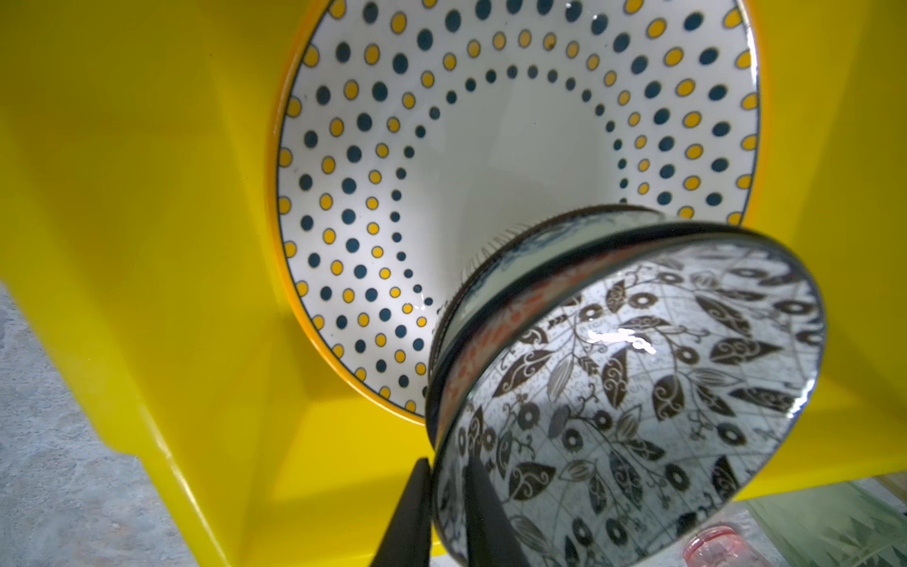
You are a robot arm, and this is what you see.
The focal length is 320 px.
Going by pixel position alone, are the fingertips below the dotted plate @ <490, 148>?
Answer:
Yes.
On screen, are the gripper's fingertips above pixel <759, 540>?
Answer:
Yes.
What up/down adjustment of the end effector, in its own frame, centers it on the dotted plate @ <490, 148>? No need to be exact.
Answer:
The gripper should go 8 cm up.
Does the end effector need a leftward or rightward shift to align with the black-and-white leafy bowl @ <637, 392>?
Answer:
Right, judging by the image.
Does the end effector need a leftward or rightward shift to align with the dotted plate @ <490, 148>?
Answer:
Right, judging by the image.
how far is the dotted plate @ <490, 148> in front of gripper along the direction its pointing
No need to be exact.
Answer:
9 cm more.
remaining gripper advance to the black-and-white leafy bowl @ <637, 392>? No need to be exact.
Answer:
That'd be 4 cm.
